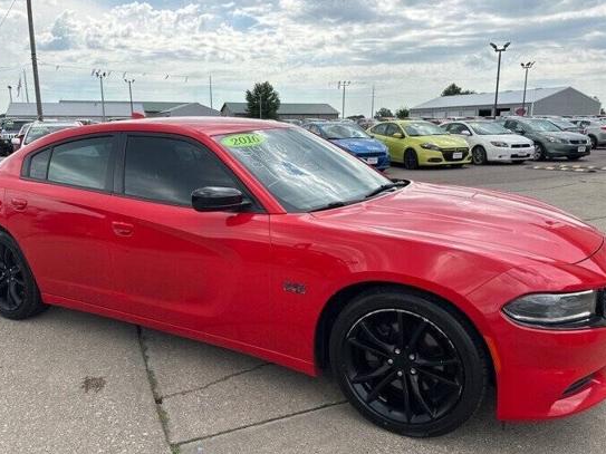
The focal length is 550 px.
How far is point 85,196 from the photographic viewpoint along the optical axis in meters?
3.59

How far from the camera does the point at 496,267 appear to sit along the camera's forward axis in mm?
2373

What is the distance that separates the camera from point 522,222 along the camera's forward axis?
2.89 metres

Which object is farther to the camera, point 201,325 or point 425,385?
point 201,325

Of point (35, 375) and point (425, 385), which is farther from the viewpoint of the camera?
point (35, 375)

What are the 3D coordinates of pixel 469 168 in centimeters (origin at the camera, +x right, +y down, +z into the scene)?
(491, -171, 1657)

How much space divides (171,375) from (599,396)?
2.31m

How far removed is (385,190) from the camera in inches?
142

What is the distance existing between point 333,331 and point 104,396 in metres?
1.40

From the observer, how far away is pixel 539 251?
2.51m

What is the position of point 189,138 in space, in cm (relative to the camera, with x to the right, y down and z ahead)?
(-69, -53, 333)

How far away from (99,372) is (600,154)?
23743 mm

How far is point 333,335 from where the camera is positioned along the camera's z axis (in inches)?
109

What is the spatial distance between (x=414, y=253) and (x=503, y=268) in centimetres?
38

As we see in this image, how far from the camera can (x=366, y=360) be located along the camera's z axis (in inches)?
110

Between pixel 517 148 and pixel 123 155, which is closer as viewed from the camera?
pixel 123 155

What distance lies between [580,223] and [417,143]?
1356 centimetres

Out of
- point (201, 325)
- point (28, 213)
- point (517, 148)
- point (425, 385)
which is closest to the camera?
point (425, 385)

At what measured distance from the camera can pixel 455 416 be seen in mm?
2563

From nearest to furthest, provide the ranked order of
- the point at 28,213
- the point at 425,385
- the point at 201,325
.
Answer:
the point at 425,385 → the point at 201,325 → the point at 28,213

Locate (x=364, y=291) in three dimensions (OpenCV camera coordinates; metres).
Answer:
(0.30, 0.31, 2.67)

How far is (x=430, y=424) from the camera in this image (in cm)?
263

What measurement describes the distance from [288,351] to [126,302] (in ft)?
3.97
